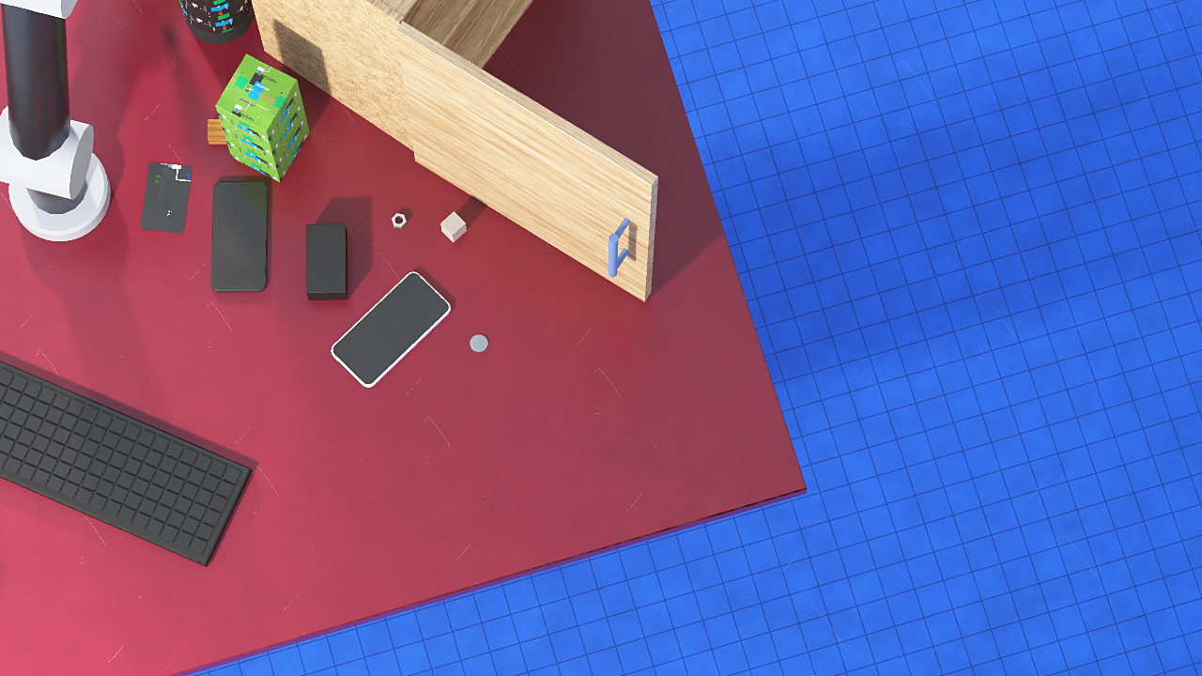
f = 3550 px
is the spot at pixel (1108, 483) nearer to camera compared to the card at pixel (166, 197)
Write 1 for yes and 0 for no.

0

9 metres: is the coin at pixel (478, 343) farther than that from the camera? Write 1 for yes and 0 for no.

0

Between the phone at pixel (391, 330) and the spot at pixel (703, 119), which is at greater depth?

spot at pixel (703, 119)

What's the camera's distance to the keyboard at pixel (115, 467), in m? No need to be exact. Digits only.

4.3

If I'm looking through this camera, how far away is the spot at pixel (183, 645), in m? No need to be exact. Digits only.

4.2

